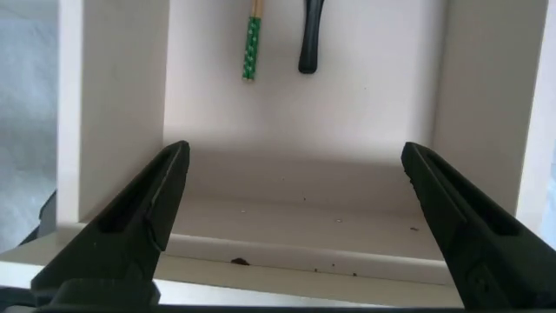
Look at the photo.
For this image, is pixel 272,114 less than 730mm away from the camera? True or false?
True.
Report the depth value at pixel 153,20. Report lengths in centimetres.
32.7cm or so.
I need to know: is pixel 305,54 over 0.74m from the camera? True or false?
False.
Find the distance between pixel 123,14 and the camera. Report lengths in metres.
Roughly 0.273m.
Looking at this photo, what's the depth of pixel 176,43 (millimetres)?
Pixel 176,43 sits about 350mm away.
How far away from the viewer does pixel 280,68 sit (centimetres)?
Depth: 35.2cm.
